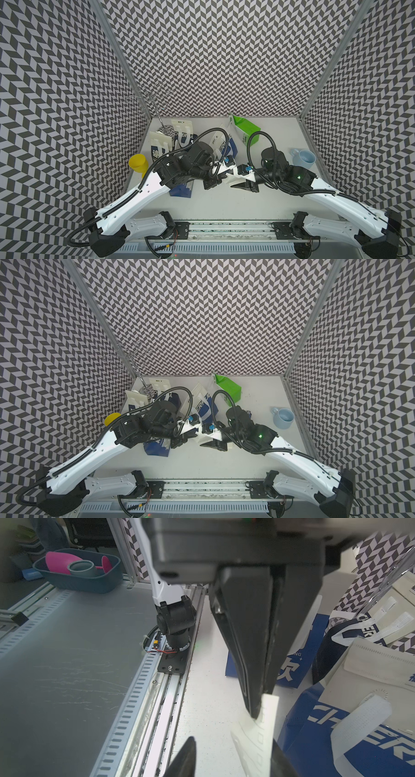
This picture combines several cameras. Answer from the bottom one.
What is the depth value of the receipt at [258, 746]?
=> 8.1 cm
In the actual world, the receipt at [258, 746] is how far from the spot at pixel [361, 681]?
=> 16.8 cm
Which one's further back, the spot at pixel [350, 635] or the spot at pixel [361, 681]?
=> the spot at pixel [350, 635]
How far into the scene is the spot at pixel [208, 637], counting from the camera?
=> 50.7 cm
The spot at pixel [357, 735] — depth?
=> 16.8 cm
Please compute the straight-line distance between the spot at pixel [350, 635] and the spot at pixel [394, 599].
=> 8.3 cm
In this picture, how far from the camera is the spot at pixel [394, 599]?
=> 26.4 cm
what is distance between the spot at pixel [208, 637] and the spot at pixel [158, 712]
=> 25.5 cm
